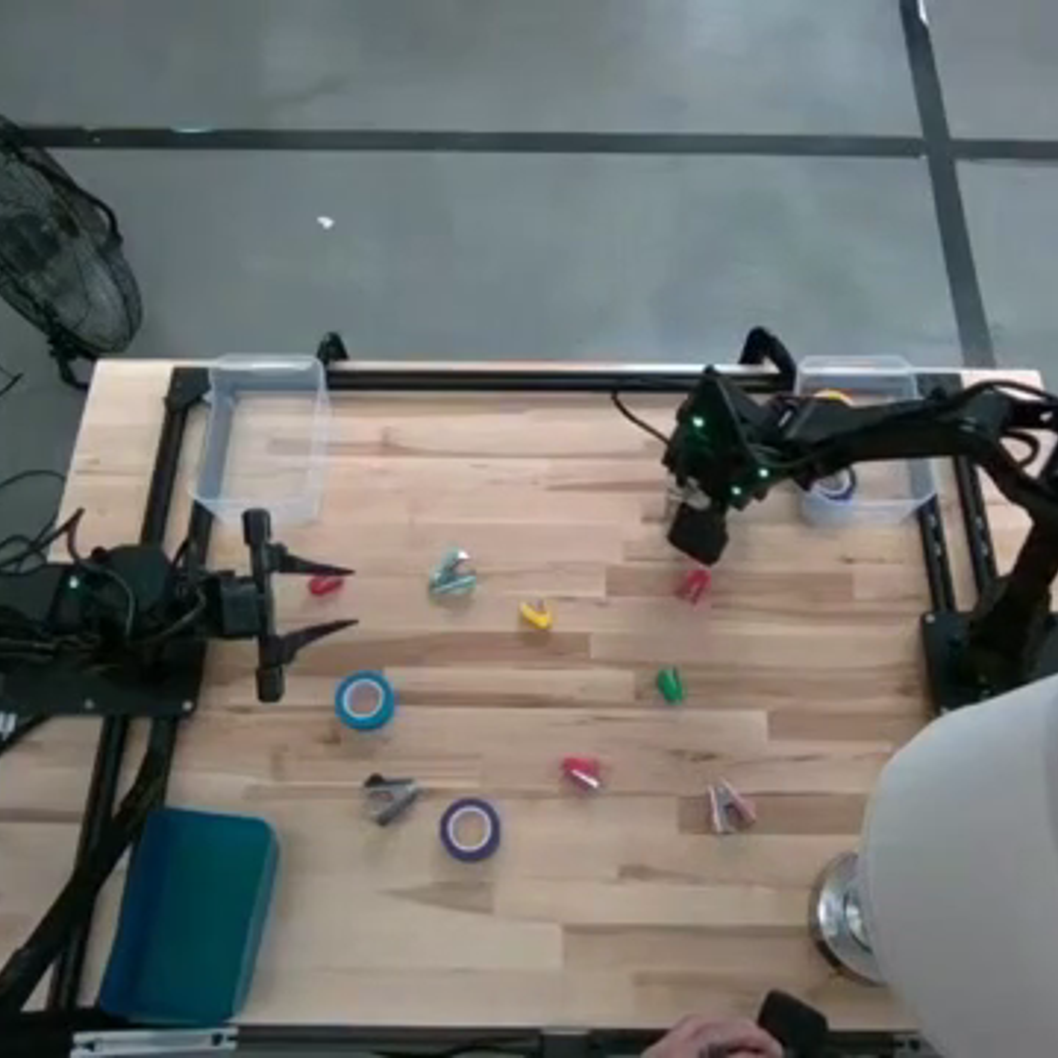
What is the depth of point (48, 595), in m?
0.846
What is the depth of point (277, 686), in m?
0.869
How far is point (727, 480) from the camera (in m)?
1.004
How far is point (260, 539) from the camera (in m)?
0.868
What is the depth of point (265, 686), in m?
0.866
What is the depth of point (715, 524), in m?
1.028
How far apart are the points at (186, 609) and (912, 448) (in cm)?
65.8
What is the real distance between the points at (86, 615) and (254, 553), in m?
0.153
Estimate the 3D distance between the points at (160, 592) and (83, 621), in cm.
11.1
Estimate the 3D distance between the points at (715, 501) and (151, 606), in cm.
58.7
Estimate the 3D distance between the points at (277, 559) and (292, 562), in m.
0.017
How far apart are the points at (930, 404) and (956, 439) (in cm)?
5.0
